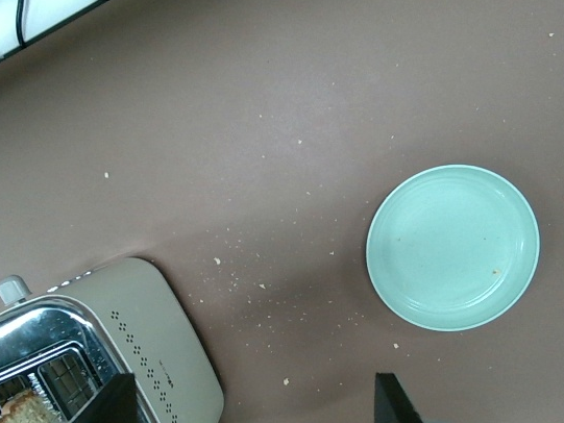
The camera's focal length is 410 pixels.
Which is the more distant of the brown crust at (10,416) and point (33,19)? Answer: Point (33,19).
How far away does point (554,80) sit from the point where this was shot (centimeters)? Answer: Around 46cm.
From where this photo was taken, how far away is point (560,259) (centimeters)? Answer: Around 48cm.
What's the distance to point (342,105) from the camera position (centimeters)? Answer: Around 48cm.
